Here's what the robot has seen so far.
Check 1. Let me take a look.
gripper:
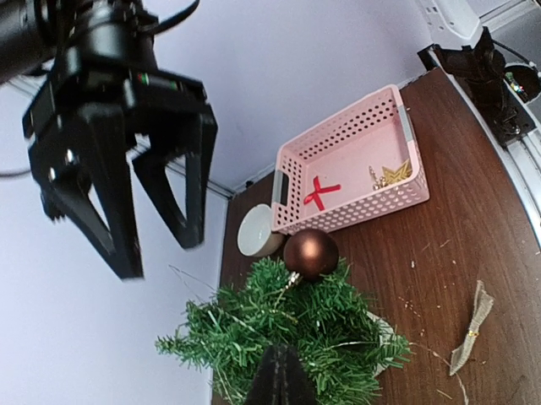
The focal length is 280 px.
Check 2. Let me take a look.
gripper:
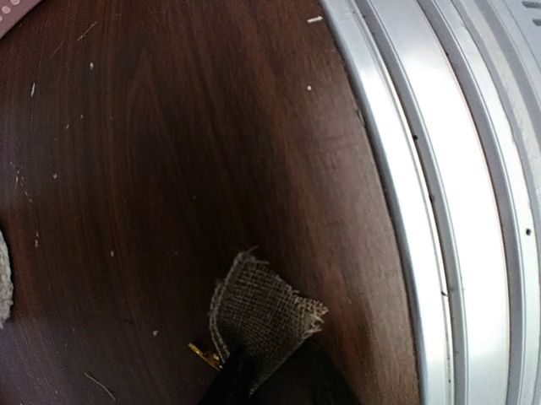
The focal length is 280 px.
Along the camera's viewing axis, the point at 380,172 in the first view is 49.3 centimeters out.
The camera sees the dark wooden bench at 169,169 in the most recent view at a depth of 10.9 centimeters.
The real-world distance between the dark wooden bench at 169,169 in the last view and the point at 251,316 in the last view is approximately 6.6 centimeters.
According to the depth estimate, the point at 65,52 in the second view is 12.5 centimeters from the camera.
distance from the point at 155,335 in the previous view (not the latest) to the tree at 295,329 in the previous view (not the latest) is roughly 53.3 centimeters
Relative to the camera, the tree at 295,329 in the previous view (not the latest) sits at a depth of 21.3 centimeters.
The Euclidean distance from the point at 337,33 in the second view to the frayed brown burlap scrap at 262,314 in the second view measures 11.2 centimeters.
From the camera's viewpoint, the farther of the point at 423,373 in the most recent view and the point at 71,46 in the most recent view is the point at 71,46 in the most recent view.
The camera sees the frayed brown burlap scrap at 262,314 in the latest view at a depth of 9.7 centimeters.
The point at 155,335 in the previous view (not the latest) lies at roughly 59.6 centimeters from the camera.
